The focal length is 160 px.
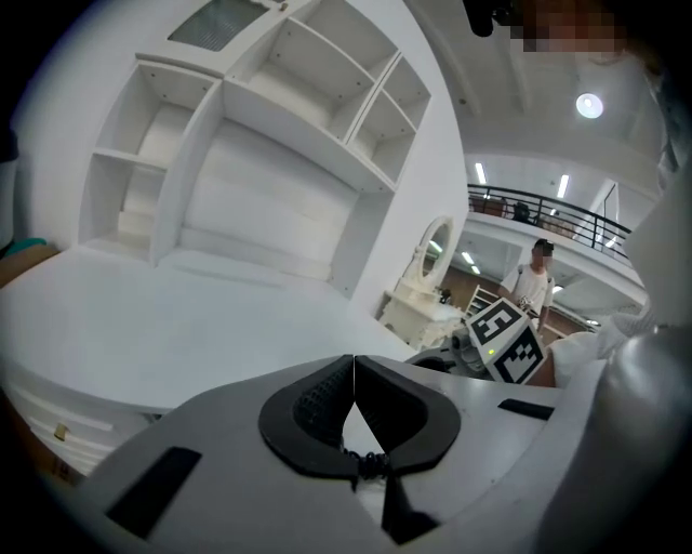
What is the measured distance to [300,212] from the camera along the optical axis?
0.68 m

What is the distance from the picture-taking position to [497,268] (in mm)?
4409

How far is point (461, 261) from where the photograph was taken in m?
5.07

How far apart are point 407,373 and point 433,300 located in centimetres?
176.0

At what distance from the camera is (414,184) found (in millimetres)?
1024

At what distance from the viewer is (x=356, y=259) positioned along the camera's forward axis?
0.75 metres

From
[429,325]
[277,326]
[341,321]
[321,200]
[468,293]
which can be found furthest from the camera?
[468,293]

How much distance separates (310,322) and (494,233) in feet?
13.71

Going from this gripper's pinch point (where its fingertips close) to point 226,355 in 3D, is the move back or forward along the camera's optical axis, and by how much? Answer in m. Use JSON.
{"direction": "forward", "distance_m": 0.092}

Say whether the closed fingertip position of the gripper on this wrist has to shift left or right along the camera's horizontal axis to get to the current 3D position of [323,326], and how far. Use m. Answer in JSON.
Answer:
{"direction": "left", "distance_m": 0.077}

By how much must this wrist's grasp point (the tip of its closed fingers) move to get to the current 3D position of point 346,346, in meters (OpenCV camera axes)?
(-0.015, 0.114, 0.264)

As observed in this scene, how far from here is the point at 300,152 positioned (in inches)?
21.98

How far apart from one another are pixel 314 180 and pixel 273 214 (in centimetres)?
23.8

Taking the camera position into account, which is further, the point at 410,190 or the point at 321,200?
the point at 410,190

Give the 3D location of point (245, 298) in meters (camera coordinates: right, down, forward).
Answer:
(-0.266, 0.055, 0.380)

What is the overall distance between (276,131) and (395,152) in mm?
527

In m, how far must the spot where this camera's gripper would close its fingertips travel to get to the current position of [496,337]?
0.15

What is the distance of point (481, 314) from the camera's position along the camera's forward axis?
0.17 meters

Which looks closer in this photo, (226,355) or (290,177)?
(226,355)

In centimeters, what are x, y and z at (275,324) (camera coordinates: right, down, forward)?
(-16.6, 10.6, 34.0)

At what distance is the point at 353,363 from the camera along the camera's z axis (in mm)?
101

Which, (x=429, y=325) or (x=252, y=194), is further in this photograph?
(x=429, y=325)

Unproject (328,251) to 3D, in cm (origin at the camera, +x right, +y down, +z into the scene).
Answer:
(-11.1, -13.1, 84.2)

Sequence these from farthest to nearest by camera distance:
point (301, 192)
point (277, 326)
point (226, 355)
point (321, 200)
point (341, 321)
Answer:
point (321, 200) > point (301, 192) > point (341, 321) > point (277, 326) > point (226, 355)

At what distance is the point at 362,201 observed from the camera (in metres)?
0.77

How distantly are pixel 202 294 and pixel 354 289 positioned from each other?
553 millimetres

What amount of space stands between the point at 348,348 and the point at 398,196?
0.64m
